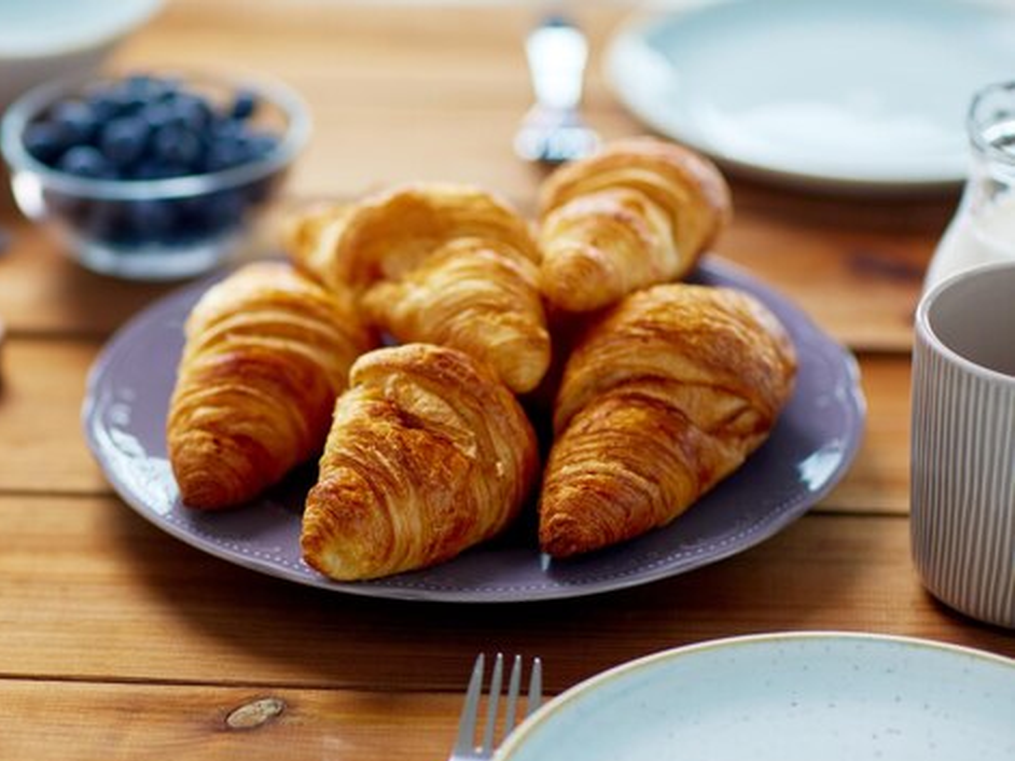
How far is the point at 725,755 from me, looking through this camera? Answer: Maybe 32.2 inches.
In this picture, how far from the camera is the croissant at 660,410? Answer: Close to 36.6 inches.
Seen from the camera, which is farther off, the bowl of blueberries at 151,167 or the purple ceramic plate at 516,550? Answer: The farther one is the bowl of blueberries.
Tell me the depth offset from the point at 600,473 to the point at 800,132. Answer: Estimated 12.5 inches.
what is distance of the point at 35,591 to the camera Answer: I'd say 37.2 inches.
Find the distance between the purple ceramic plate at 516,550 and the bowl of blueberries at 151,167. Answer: ~12.1 inches
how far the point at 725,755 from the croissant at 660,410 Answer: I get 6.0 inches.
